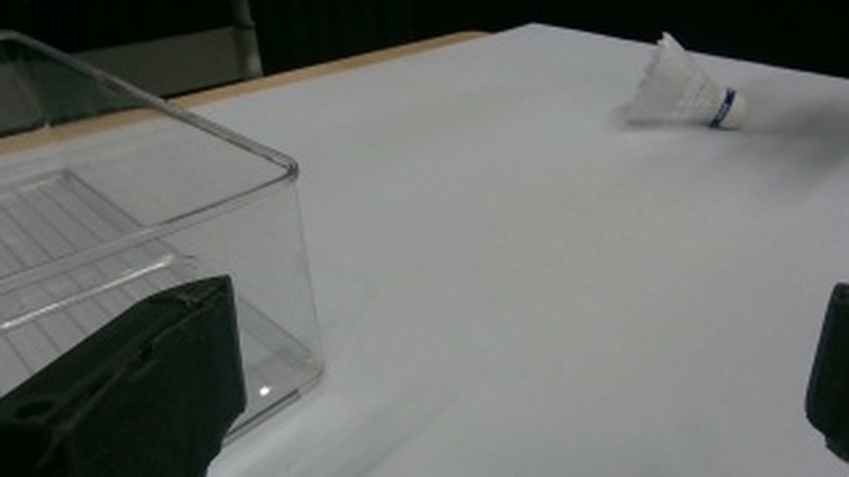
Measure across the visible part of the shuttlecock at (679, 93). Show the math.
Actual span ≈ 7.9 cm
Edges: (644, 76), (741, 124)
Span in the image = √((741 - 644)² + (124 - 76)²) = 108 px
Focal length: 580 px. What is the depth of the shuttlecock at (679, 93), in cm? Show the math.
Distance from the camera = focal length · actual span / span in the image = 580 · 7.9 / 108 = 42.4 cm
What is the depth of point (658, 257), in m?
0.272
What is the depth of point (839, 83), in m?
0.514
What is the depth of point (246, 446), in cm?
17.8
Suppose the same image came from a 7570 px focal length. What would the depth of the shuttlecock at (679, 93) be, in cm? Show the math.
Distance from the camera = focal length · actual span / span in the image = 7570 · 7.9 / 108 = 553.7 cm
